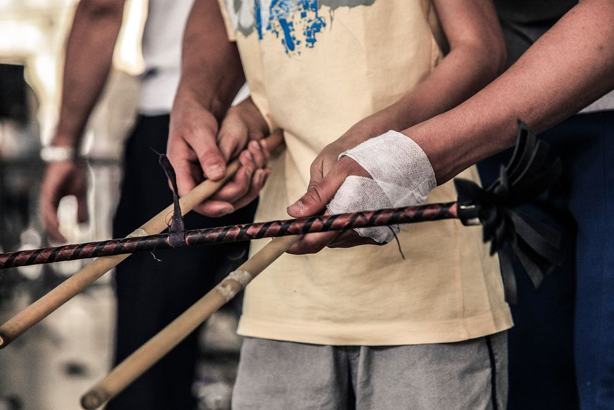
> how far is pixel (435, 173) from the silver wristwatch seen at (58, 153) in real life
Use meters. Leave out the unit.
0.79
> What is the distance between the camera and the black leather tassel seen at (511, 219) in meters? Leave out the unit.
1.08
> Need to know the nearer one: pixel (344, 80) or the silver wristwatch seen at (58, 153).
pixel (344, 80)
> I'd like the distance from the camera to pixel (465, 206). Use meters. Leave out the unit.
1.07
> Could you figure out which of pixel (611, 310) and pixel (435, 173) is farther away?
pixel (611, 310)
